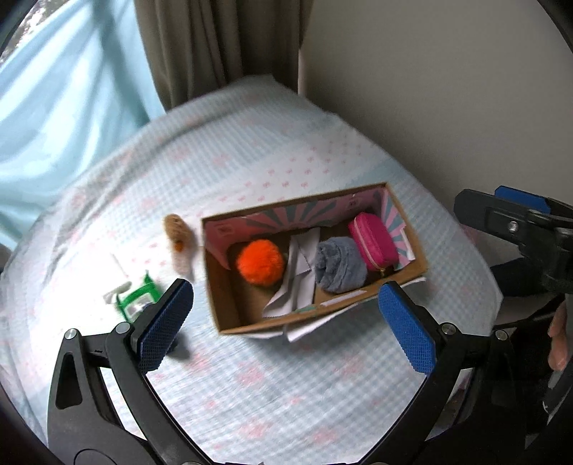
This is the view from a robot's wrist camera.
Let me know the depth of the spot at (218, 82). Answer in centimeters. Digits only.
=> 66.0
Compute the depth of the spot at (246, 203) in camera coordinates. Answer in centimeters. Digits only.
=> 45.2
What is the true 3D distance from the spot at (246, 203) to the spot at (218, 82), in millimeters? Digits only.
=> 535
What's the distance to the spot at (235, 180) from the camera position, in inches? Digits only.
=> 18.9
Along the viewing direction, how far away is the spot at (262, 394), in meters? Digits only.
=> 0.285
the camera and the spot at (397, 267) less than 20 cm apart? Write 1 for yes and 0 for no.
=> 0
